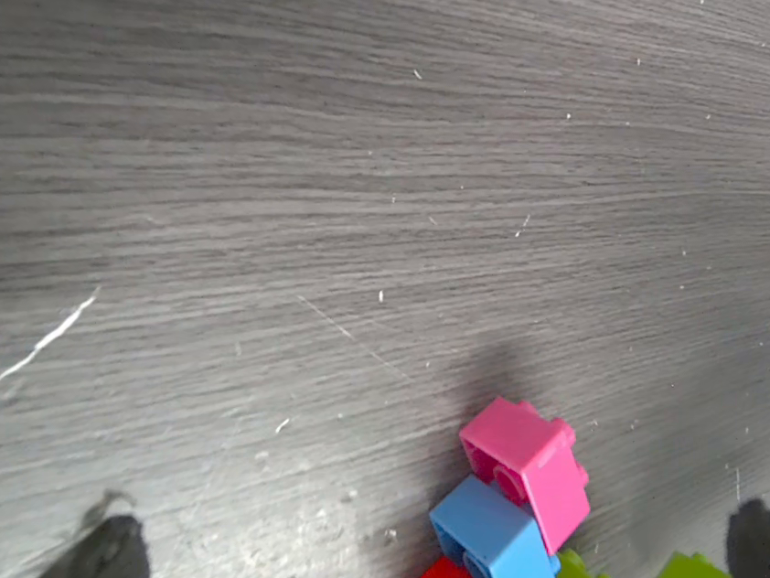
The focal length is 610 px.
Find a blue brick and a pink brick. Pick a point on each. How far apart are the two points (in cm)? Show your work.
Blue brick: pixel (491, 539), depth ≈ 17.9 cm
Pink brick: pixel (516, 444), depth ≈ 18.9 cm
Offset across the image ≈ 2.4 cm
Depth offset = 18.9 - 17.9 = 1.0 cm
Total distance = √(offset across the image² + depth offset²) = √(2.4² + 1.0²) = 2.6 cm
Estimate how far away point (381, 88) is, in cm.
17.9
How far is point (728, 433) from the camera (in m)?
0.30
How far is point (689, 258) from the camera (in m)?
0.27
